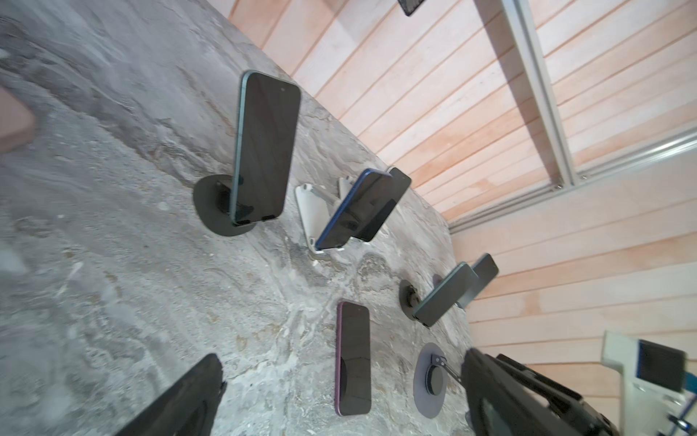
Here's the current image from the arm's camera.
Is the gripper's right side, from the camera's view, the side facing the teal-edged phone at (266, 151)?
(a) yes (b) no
b
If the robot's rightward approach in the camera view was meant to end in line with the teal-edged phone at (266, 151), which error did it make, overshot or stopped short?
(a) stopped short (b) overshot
b
